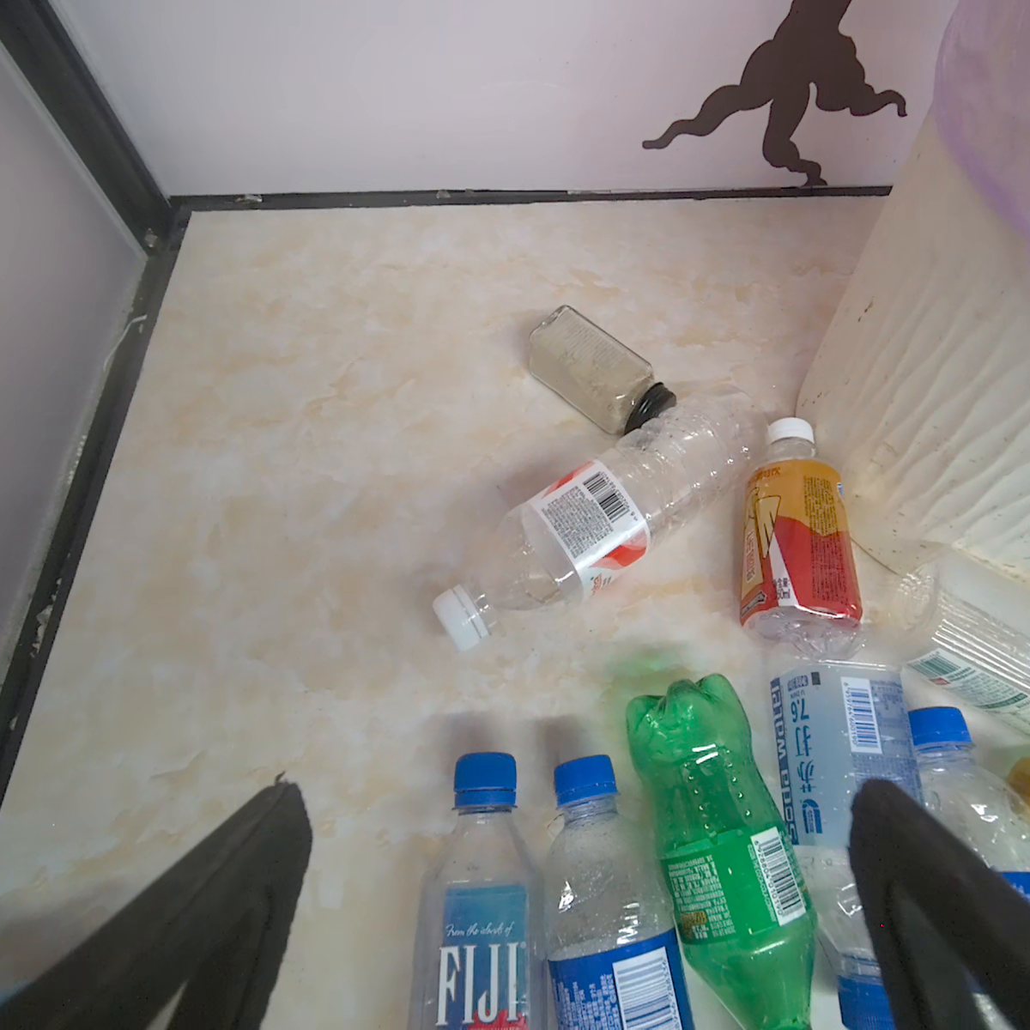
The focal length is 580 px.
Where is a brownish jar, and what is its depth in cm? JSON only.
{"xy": [590, 366], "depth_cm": 39.1}
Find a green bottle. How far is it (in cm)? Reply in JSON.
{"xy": [718, 827], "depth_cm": 25.1}
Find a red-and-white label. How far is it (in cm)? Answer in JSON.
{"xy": [594, 525], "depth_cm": 31.1}
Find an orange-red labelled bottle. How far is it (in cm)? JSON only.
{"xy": [802, 535], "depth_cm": 31.9}
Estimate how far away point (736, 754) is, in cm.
26.7
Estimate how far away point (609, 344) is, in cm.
39.6
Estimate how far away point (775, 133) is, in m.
0.548
